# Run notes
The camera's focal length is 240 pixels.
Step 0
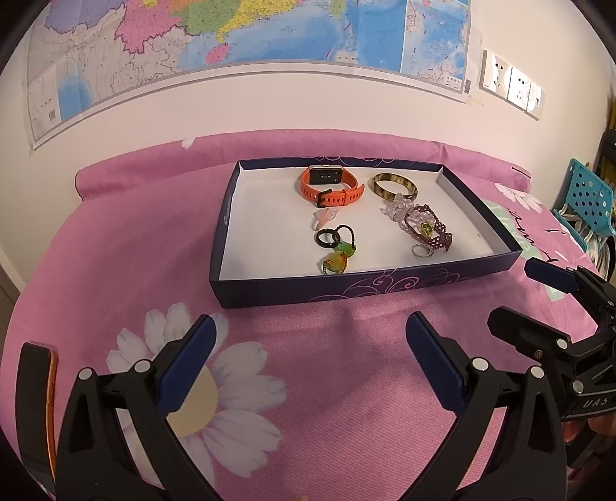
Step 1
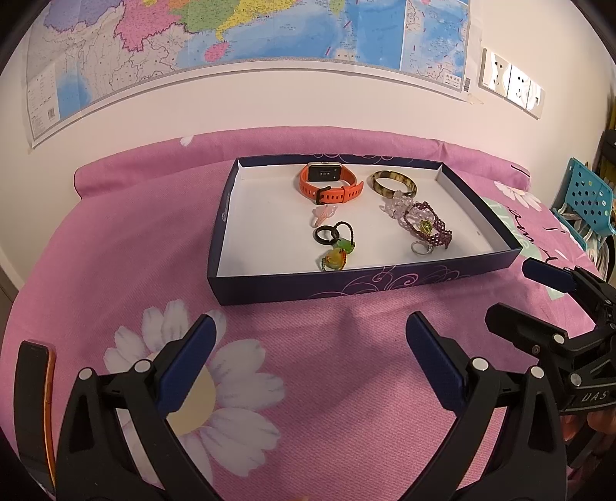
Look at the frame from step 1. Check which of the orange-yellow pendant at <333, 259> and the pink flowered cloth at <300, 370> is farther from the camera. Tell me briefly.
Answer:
The orange-yellow pendant.
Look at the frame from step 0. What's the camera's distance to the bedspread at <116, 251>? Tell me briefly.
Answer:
Around 18.9 cm.
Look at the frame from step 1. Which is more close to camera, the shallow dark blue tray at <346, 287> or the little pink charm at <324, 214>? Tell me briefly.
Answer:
The shallow dark blue tray, I think.
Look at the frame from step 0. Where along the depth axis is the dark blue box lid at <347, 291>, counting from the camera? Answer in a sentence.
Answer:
It's roughly 16.3 cm from the lens.
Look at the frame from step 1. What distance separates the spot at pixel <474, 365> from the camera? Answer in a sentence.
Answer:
The camera is 5.9 cm from the spot at pixel <474, 365>.
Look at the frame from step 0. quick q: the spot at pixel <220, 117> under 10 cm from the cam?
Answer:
No
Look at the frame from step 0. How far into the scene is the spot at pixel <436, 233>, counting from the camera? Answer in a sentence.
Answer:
I'd estimate 23.2 cm.
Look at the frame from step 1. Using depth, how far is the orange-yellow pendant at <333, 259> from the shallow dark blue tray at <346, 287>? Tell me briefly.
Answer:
About 3.0 cm apart.
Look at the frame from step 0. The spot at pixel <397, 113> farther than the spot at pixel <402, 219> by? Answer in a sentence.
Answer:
The spot at pixel <397, 113> sits 9.1 cm further back.
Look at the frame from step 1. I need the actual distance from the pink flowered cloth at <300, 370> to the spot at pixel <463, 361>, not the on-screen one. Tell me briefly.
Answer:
Somewhere around 9.6 cm.
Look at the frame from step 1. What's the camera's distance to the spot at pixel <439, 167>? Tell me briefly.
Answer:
30.6 cm from the camera.
